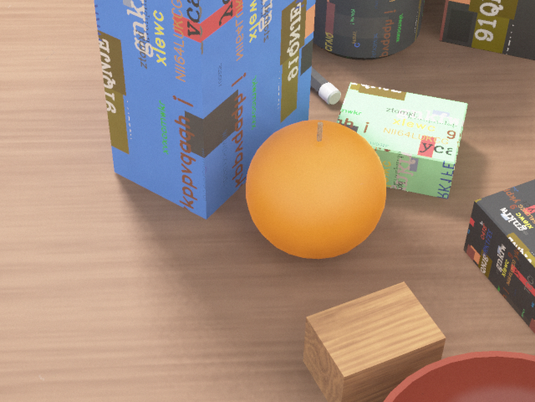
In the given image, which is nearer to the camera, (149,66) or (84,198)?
(149,66)

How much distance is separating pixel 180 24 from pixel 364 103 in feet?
0.475

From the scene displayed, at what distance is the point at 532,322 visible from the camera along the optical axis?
476 millimetres

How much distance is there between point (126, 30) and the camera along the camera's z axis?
0.476 metres

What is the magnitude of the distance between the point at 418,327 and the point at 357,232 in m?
0.062

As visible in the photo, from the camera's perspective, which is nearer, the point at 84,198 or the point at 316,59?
the point at 84,198

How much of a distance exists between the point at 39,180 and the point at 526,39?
30.9 centimetres

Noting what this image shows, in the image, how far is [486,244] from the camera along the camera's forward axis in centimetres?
49.3

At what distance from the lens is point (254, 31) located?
488 mm

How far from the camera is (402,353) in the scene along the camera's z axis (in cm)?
42.9

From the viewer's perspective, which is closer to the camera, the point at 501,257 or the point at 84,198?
the point at 501,257

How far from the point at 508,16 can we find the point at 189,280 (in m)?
0.271

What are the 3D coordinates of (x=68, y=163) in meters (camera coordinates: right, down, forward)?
(-0.111, -0.021, 0.559)

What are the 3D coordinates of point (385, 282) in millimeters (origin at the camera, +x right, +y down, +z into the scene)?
(59, 41, 500)

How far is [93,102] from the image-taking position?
598 millimetres

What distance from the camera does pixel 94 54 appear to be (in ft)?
2.076

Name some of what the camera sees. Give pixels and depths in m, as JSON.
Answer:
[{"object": "block", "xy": [370, 345], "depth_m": 0.432}]

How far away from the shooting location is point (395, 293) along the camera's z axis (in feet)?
1.487
